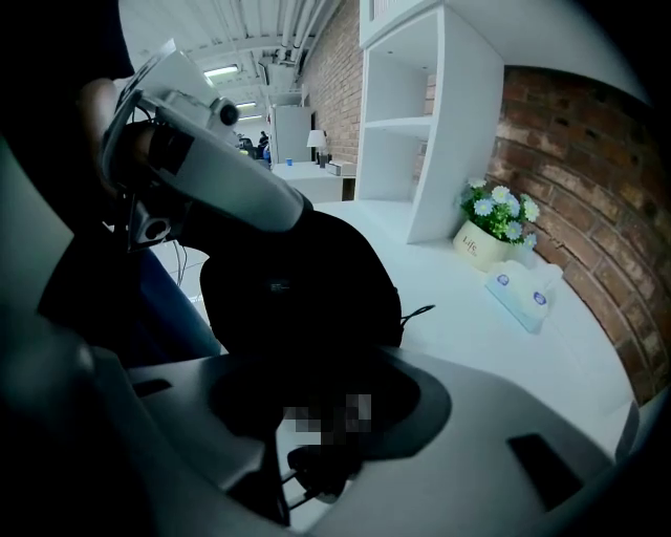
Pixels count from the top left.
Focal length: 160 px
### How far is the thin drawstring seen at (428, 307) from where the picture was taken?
About 21.9 centimetres

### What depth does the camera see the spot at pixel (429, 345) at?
About 17.5 centimetres

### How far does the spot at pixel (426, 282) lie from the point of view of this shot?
About 25.6 centimetres

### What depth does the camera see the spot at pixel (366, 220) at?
About 41.8 centimetres

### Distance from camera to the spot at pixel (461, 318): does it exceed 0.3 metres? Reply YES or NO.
NO

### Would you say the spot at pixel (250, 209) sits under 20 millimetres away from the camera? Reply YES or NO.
NO

